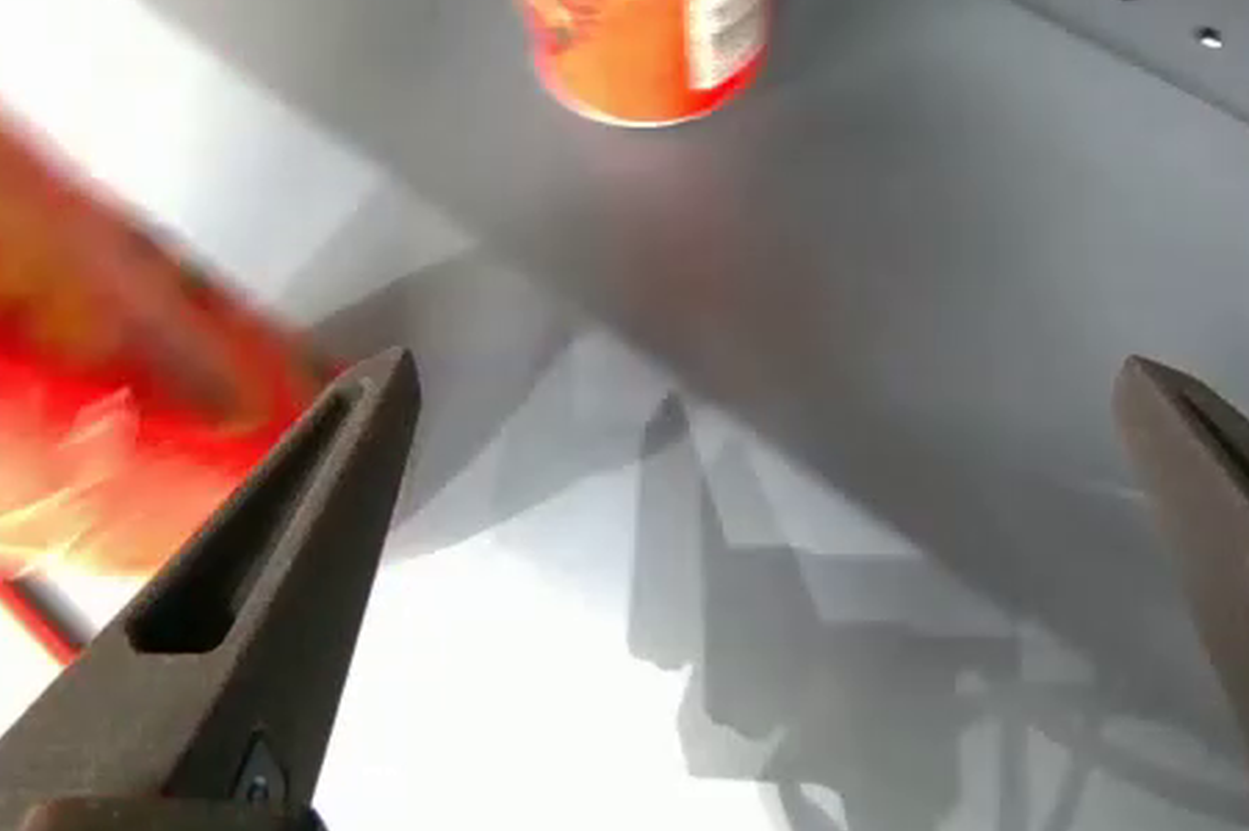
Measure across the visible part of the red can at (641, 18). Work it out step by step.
Real size ≈ 6.5 cm
Endpoints: (527, 18), (765, 18)
Size in the image = 765 − 527 = 238 px
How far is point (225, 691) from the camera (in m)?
0.07
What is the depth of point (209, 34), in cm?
30.3
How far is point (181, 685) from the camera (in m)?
0.07
